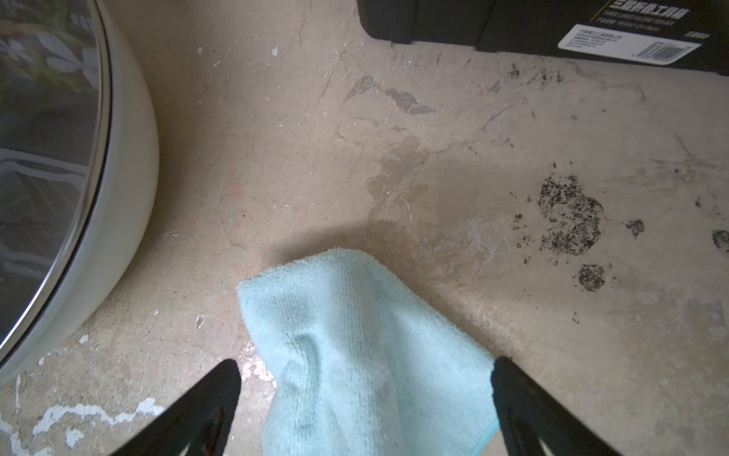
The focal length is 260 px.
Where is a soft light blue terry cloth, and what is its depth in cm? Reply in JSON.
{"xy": [383, 376], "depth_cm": 14.2}
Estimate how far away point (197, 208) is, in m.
0.22
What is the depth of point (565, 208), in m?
0.20
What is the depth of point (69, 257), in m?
0.12
